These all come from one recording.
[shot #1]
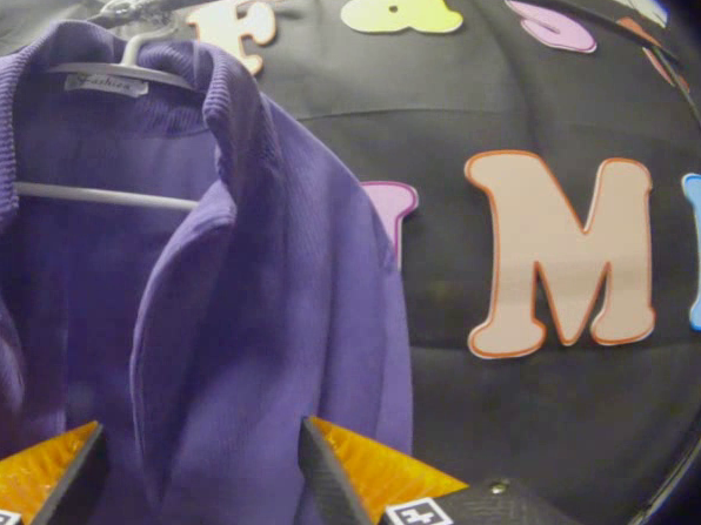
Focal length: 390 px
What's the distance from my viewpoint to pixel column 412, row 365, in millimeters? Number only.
486
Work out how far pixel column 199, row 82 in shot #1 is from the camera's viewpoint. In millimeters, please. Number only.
189
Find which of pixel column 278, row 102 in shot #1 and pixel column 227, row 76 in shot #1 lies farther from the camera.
pixel column 278, row 102 in shot #1
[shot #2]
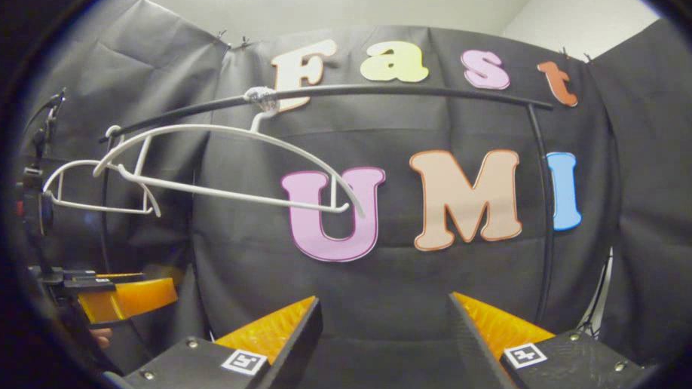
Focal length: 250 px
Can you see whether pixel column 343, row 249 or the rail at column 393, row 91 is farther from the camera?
pixel column 343, row 249
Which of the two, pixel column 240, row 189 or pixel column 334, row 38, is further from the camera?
pixel column 334, row 38
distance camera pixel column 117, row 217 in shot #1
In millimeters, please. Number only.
165
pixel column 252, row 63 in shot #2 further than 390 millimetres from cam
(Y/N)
Y
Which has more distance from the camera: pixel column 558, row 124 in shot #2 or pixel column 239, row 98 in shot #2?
pixel column 558, row 124 in shot #2
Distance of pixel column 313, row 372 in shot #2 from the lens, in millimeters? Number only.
573
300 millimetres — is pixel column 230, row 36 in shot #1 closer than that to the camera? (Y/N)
N
